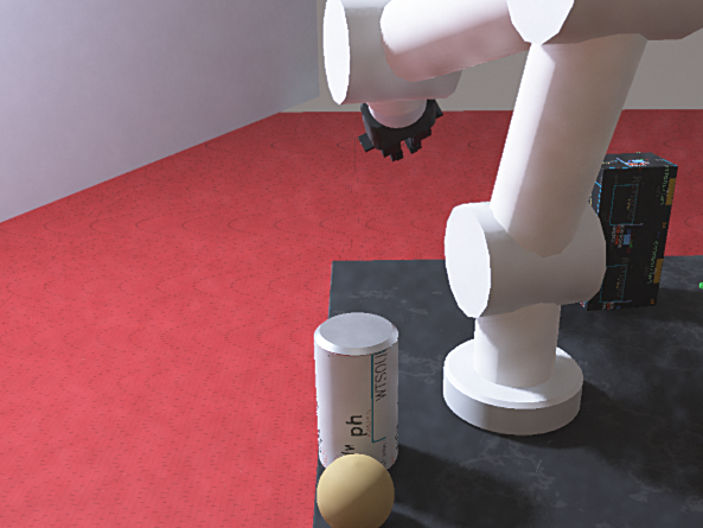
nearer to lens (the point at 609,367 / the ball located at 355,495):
the ball located at 355,495
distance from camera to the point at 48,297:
2.418 meters
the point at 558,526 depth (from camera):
0.538 meters
